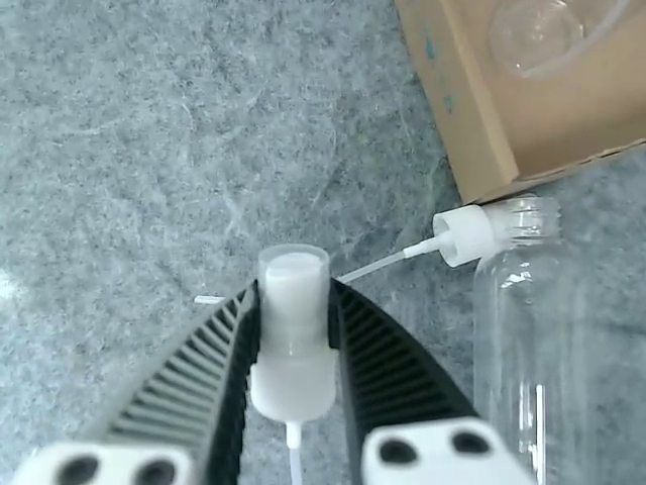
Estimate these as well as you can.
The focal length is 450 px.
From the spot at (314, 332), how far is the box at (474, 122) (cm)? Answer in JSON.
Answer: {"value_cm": 8.8}
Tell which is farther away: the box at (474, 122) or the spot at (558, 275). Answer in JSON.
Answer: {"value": "spot at (558, 275)"}
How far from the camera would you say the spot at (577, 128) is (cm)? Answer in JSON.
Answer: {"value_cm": 19.4}
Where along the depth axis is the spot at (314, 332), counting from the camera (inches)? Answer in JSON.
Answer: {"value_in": 4.9}
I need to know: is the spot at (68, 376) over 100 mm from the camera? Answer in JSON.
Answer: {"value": true}
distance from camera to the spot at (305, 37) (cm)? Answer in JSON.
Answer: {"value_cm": 20.8}
